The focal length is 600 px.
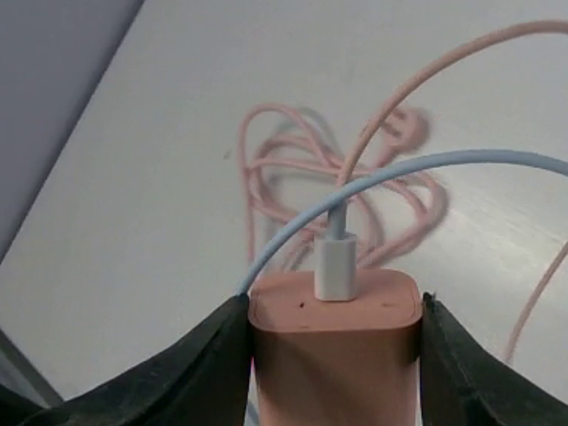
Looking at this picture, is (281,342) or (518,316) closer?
(281,342)

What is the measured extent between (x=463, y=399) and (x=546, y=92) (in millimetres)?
427

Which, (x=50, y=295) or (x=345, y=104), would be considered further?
(x=50, y=295)

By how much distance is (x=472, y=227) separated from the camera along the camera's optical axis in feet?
1.498

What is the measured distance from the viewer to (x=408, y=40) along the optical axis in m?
0.522

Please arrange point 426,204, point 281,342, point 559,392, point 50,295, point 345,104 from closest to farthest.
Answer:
point 281,342 → point 559,392 → point 426,204 → point 345,104 → point 50,295

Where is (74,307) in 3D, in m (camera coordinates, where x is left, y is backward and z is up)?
(0.224, -0.666, -0.103)

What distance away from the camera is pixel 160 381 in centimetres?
9.2

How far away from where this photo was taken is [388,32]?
0.534 m

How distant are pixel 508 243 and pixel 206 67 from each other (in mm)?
368

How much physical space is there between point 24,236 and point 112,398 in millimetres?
704

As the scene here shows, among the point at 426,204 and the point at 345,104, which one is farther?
the point at 345,104

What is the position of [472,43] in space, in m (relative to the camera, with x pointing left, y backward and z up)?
(-0.156, -0.481, 0.141)

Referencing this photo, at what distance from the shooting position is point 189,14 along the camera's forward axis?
67.0 centimetres

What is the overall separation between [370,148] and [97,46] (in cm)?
37.4

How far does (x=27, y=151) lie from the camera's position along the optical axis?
2.336 ft

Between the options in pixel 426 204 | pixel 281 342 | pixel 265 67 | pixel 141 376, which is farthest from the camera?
pixel 265 67

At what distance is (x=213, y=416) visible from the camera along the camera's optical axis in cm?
10.6

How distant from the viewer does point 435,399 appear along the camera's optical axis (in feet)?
0.343

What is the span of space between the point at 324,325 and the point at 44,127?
653 mm

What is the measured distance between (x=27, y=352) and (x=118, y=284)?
0.147 meters

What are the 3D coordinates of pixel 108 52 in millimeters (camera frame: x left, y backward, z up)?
(202, -725, 187)

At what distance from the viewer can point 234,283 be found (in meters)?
0.563
